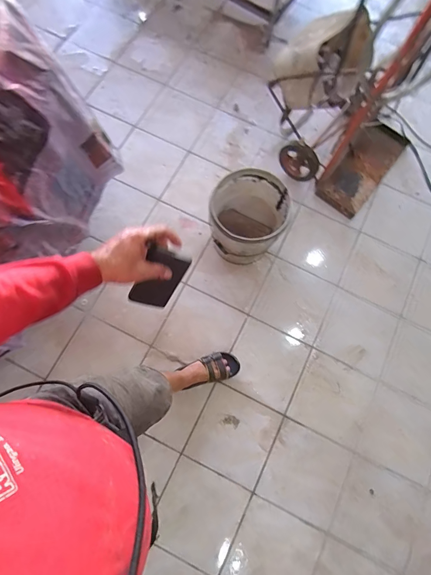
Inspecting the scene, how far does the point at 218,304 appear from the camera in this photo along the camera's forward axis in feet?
4.722

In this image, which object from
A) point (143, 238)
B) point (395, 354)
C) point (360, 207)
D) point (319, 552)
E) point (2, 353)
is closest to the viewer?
point (143, 238)

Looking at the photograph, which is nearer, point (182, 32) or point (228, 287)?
point (228, 287)

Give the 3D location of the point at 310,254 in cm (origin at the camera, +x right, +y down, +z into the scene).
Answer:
(43.3, -14.8, 157.5)

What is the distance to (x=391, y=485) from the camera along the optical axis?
1279mm

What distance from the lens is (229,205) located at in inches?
55.29

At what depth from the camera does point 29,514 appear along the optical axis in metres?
0.246

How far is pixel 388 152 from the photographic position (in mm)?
1712

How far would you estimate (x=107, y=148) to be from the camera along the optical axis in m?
1.125

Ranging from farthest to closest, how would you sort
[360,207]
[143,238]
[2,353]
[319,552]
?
1. [360,207]
2. [319,552]
3. [2,353]
4. [143,238]

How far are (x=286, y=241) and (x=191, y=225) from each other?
434 mm

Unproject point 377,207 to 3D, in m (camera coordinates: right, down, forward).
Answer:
(0.765, -0.377, 1.623)

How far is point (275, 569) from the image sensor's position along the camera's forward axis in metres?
1.204

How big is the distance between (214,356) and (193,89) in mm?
1338

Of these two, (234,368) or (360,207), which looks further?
(360,207)

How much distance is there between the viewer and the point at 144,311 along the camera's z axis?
1436mm

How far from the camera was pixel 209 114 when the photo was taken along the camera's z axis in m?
1.697

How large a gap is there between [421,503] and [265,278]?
1016 millimetres

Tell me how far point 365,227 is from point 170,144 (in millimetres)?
986

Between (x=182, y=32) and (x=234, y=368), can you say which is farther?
(x=182, y=32)

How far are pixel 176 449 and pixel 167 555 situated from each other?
0.354 m

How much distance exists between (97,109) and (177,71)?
1.519ft

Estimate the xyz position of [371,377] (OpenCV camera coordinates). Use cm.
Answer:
(62.9, 36.2, 139.1)
